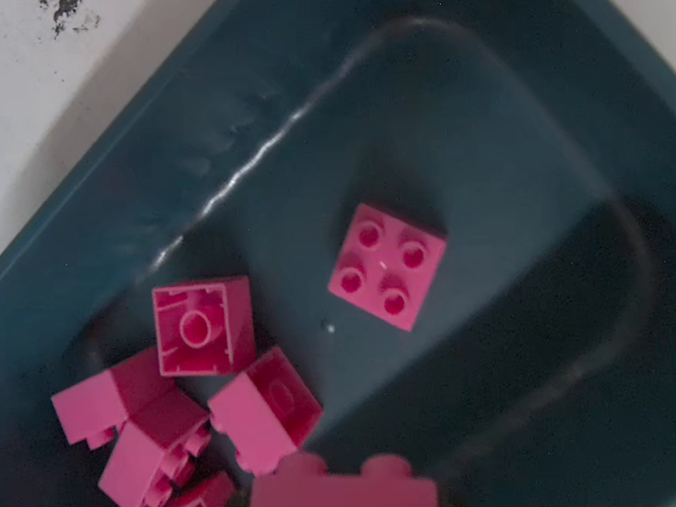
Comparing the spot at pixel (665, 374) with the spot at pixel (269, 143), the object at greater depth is the spot at pixel (269, 143).
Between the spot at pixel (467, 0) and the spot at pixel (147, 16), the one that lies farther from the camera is the spot at pixel (147, 16).
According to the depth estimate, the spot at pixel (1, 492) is 19.1 centimeters from the camera.
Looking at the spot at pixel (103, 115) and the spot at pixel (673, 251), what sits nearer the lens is the spot at pixel (673, 251).
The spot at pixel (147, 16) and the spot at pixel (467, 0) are 13.5 centimeters apart.
